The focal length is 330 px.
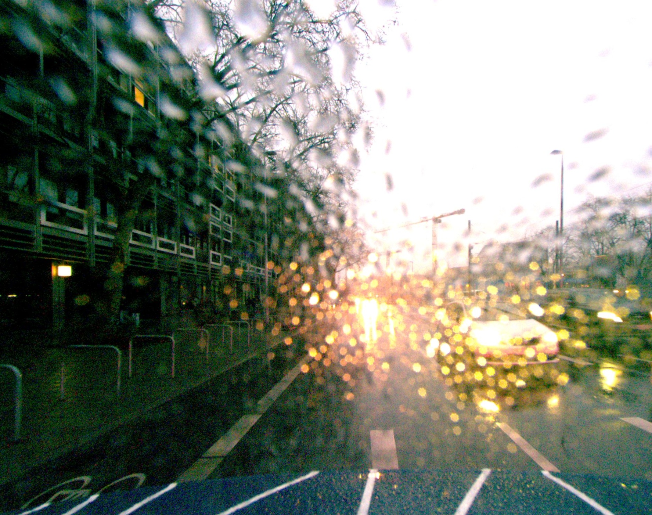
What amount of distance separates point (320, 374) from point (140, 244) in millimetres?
17230

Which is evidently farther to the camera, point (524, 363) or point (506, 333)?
point (506, 333)

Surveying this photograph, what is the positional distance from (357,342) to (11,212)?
14375 millimetres

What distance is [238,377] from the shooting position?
760cm

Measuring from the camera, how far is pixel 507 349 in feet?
20.1

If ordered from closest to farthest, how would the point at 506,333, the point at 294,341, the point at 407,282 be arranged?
the point at 506,333
the point at 294,341
the point at 407,282

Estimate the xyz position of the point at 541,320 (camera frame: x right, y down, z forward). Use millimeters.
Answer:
(4180, 1196, 5813)

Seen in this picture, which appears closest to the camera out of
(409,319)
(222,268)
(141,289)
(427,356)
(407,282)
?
(427,356)

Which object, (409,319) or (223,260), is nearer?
(409,319)

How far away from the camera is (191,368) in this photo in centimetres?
874

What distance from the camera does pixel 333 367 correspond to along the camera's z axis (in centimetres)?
805

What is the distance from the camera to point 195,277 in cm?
2972

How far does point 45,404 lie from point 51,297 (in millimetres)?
13767

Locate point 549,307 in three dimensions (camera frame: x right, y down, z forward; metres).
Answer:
(4.35, 0.93, 5.85)

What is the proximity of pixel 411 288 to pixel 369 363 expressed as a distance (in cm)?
6303

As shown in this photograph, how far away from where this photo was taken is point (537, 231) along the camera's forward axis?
64.5 m

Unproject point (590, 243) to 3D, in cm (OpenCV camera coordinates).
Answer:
(4404, -253, 5022)

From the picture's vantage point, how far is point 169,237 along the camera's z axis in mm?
26363

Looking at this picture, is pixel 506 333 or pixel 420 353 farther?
pixel 420 353

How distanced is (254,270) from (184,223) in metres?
13.4

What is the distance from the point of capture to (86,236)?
17365 mm

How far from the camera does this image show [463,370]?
666cm

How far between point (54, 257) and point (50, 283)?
2.44 meters
